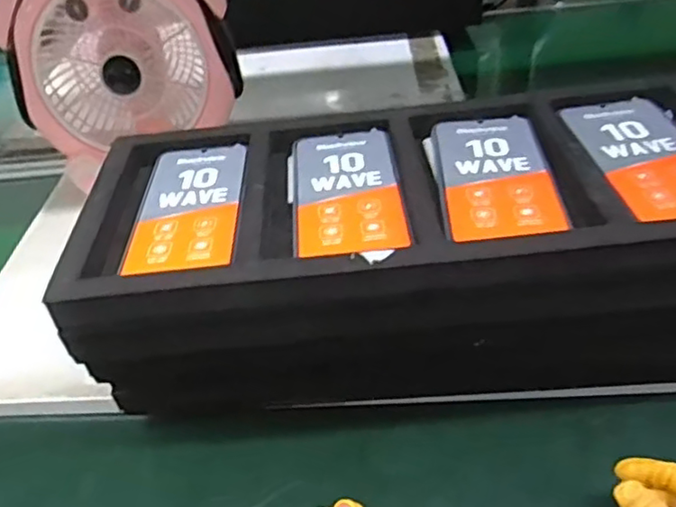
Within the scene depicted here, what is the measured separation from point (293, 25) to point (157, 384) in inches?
35.06

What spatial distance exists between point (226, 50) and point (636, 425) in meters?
0.58

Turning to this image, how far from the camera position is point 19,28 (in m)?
0.69

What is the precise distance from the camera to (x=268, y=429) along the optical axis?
1.689ft

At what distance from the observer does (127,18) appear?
72.0 centimetres

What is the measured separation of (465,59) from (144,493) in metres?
0.96

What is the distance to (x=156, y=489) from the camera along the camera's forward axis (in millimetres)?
474

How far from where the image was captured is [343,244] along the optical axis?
0.42 meters

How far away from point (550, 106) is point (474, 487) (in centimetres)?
31.0

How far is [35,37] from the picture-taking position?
27.58 inches

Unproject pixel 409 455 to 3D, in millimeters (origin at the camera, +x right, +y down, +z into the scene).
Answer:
(57, 161, 483)

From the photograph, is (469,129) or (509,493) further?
(469,129)

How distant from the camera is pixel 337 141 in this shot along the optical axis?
1.739 ft

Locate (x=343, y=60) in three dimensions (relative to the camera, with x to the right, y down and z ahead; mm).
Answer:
(8, -313, 1095)

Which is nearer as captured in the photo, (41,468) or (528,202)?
(528,202)

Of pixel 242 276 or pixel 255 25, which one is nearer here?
pixel 242 276

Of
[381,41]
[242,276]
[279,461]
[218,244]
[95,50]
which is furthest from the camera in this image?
[381,41]

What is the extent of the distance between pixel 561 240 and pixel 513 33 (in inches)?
40.43

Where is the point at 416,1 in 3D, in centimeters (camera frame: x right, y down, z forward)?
(13.3, -42.4, 114.6)

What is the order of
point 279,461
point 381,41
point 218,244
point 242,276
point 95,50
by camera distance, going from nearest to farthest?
point 242,276, point 218,244, point 279,461, point 95,50, point 381,41

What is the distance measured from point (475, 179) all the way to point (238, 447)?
0.28m

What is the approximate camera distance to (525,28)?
130.2 cm

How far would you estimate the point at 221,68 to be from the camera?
2.451ft
